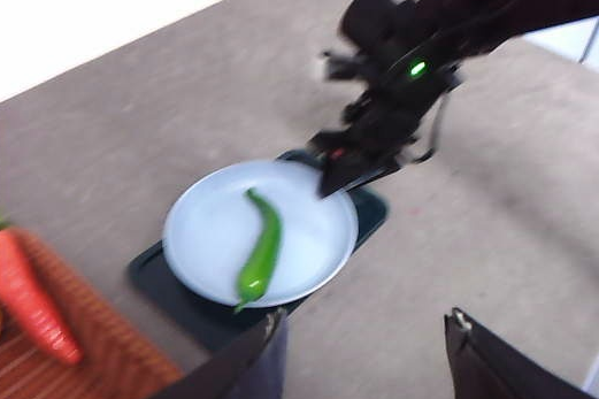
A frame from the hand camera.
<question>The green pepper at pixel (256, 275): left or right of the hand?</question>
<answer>left</answer>
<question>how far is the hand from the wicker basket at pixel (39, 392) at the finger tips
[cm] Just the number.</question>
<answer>44.4</answer>
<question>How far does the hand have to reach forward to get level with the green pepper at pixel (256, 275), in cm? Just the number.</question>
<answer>36.1</answer>
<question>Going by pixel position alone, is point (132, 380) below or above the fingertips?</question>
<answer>below</answer>
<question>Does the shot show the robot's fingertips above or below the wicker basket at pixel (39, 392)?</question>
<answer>above</answer>
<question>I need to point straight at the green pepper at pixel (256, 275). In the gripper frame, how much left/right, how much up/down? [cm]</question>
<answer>left by 11.3 / down by 16.4</answer>
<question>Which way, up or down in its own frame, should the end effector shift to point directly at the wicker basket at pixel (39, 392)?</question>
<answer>down</answer>
